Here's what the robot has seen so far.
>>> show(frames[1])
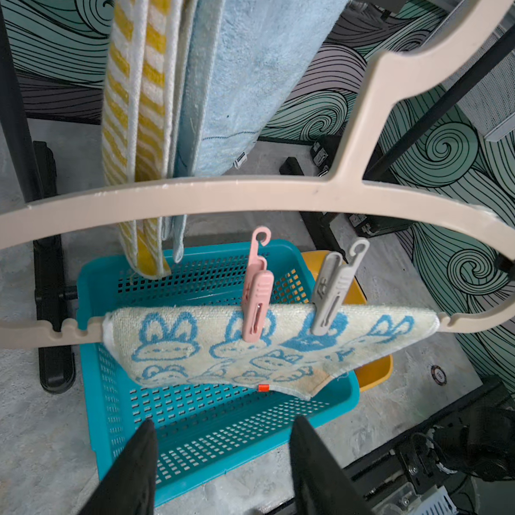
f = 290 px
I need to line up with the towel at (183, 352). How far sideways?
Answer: 2.9 centimeters left
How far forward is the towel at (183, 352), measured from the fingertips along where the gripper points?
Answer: 9.8 centimeters
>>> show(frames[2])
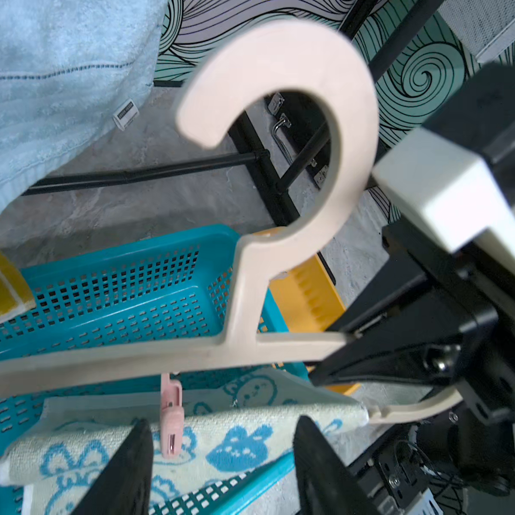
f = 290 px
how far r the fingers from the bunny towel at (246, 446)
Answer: 12.9 centimeters
